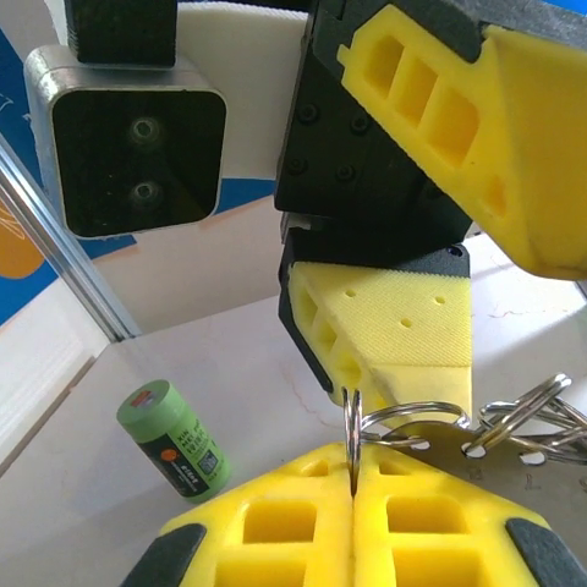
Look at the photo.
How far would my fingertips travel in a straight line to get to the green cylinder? The fingertips are 33.4 cm from the green cylinder.
